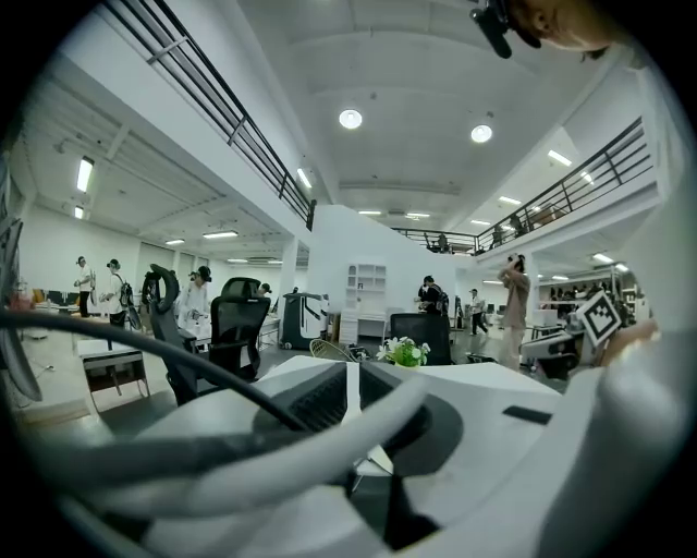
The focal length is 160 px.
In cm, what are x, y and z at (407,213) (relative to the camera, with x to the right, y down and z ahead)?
(283.1, -325.1, 748.4)

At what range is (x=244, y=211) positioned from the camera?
288.1 centimetres

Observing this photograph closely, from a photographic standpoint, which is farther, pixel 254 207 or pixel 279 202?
pixel 279 202

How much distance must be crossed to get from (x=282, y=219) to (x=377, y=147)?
4.015 meters

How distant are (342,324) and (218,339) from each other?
9.347 feet

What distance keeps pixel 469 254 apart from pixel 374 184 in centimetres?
467.1

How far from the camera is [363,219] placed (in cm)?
427.0

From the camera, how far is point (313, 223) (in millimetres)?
4425

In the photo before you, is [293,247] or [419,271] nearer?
[293,247]

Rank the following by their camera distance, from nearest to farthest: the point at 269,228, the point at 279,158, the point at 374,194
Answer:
1. the point at 279,158
2. the point at 269,228
3. the point at 374,194

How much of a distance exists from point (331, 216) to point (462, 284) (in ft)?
16.948

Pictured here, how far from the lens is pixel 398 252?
4078 millimetres

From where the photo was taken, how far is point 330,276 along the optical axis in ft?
13.522

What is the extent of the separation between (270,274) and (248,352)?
15.108 ft

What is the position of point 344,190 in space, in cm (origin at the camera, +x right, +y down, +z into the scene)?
(-23.7, -390.5, 666.2)

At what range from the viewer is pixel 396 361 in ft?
2.081

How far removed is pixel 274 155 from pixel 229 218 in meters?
1.738

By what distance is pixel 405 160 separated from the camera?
4.725 m

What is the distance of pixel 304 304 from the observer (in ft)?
9.609

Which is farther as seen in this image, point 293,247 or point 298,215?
point 298,215

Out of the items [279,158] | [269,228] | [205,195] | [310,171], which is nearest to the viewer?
[205,195]

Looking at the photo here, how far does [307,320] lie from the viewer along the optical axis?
293.5 centimetres

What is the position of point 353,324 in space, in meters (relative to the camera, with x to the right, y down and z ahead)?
(0.073, 1.003, 3.569)
